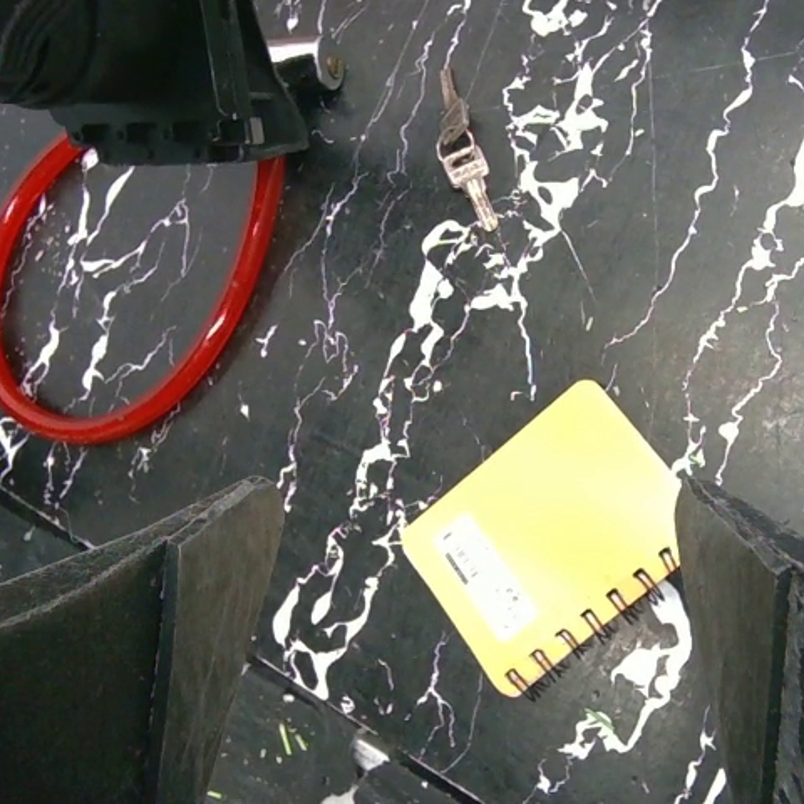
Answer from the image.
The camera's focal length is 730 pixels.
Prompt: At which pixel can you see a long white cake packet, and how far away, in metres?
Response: I can't find the long white cake packet in this picture.

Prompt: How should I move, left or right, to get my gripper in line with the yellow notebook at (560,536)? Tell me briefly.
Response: Easy: right.

